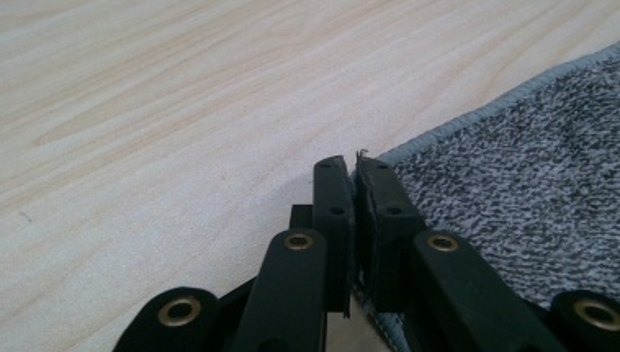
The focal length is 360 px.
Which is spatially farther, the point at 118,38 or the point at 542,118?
the point at 118,38

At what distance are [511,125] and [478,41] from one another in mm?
53

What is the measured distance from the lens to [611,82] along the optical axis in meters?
0.12

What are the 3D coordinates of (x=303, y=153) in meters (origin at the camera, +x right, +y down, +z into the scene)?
(-0.002, -0.008, 0.122)

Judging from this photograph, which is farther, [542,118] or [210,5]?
[210,5]

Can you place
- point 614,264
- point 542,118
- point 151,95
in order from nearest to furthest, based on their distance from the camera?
point 614,264 < point 542,118 < point 151,95

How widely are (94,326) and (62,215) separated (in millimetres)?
37

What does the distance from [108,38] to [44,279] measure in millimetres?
95

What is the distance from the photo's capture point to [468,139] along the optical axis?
10.5cm

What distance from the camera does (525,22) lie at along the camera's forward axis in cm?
14.7

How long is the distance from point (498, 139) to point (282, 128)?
7.0 centimetres

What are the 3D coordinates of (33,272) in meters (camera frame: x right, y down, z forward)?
(-0.081, 0.028, 0.106)

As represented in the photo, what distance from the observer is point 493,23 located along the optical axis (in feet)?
0.48

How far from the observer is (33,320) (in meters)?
0.10

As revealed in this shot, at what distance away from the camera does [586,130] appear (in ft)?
0.35

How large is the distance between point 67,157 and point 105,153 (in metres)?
0.01

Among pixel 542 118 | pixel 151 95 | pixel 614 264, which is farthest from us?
pixel 151 95

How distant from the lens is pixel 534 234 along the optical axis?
9.1cm

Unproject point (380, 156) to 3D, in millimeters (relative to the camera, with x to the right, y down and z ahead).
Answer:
(21, -6, 107)

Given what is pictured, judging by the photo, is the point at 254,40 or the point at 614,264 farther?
the point at 254,40

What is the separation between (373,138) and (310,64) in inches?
1.58

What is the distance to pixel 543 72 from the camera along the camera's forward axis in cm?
13.5

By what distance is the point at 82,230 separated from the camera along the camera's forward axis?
11.2cm
